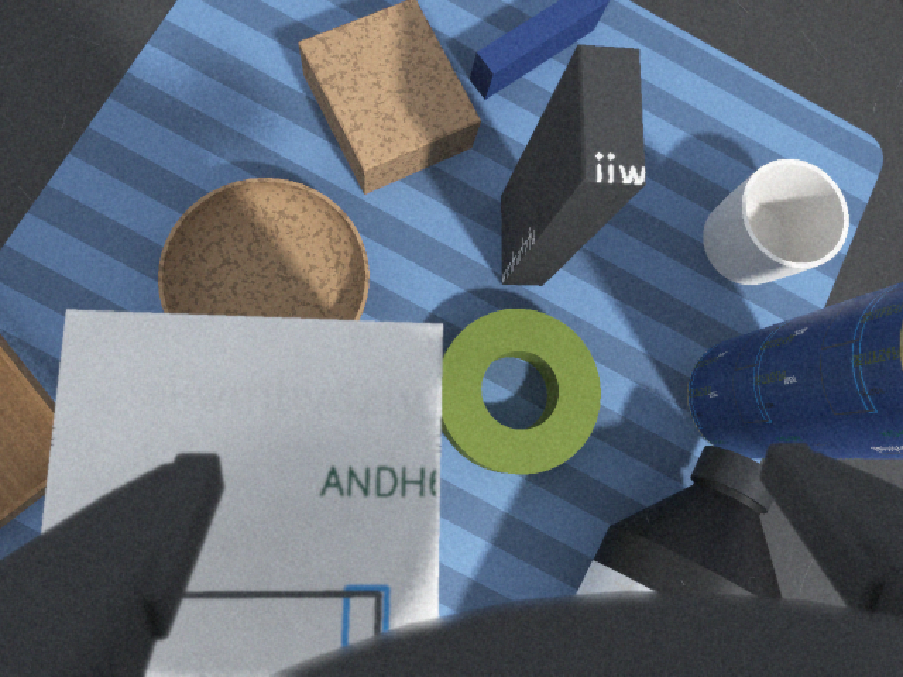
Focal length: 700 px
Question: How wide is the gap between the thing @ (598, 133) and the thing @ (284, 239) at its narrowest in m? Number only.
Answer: 0.058

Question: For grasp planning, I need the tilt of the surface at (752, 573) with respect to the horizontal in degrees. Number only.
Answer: 37

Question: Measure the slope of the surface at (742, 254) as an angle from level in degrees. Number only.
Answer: 87

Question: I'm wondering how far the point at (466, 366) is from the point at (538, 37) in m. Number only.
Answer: 0.149

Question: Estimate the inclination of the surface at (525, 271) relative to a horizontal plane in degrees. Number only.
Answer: 90

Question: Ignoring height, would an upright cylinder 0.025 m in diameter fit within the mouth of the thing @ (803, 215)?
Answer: yep

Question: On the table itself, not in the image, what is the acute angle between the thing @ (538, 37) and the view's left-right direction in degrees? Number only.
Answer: 37

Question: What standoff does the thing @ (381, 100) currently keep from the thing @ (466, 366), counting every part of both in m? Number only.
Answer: 0.073

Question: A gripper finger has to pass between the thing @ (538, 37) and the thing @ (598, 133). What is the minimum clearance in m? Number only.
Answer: 0.047

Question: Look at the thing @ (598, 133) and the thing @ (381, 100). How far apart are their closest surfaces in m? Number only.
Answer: 0.026

